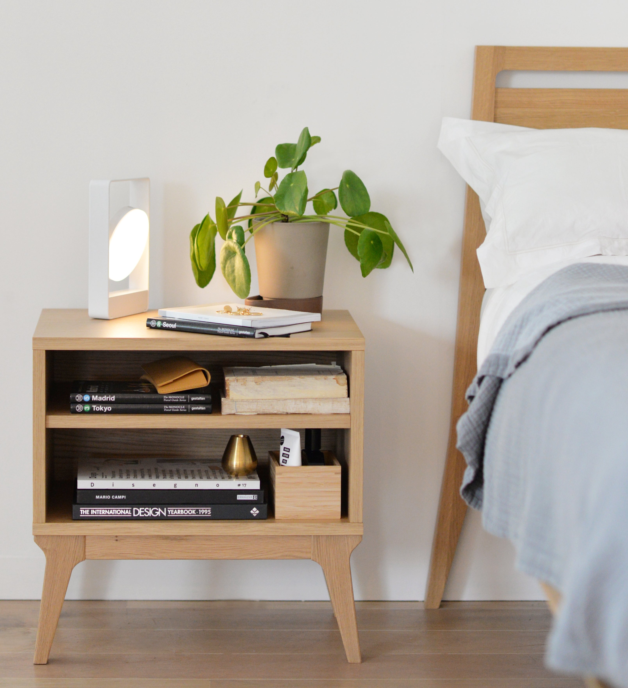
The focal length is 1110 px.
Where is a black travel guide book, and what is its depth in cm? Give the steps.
Position in the image: (133, 393)
Endpoints: (72, 391), (210, 397)
Span in the image = sqrt((210 - 72)^2 + (397 - 391)^2) = 138 px
Real span ≈ 20.3 cm
Distance from the camera = focal length * real span / span in the image = 1110 * 20.3 / 138 = 163.3 cm
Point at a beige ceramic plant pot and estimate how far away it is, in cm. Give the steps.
Position in the image: (292, 259)
Endpoints: (278, 298), (305, 222)
Span in the image = sqrt((305 - 278)^2 + (298 - 222)^2) = 81 px
Real span ≈ 12.7 cm
Distance from the camera = focal length * real span / span in the image = 1110 * 12.7 / 81 = 174.0 cm
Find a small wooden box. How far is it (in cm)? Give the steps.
Position in the image: (306, 489)
Endpoints: (270, 484), (340, 493)
Span in the image = sqrt((340 - 270)^2 + (493 - 484)^2) = 71 px
Real span ≈ 10.6 cm
Distance from the camera = focal length * real span / span in the image = 1110 * 10.6 / 71 = 165.7 cm
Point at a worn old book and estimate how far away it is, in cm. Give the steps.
Position in the image: (284, 406)
Endpoints: (221, 406), (349, 406)
Span in the image = 349 - 221 = 128 px
Real span ≈ 18.9 cm
Distance from the camera = focal length * real span / span in the image = 1110 * 18.9 / 128 = 163.9 cm
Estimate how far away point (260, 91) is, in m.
1.827
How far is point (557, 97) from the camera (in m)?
1.810
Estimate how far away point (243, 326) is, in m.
1.602
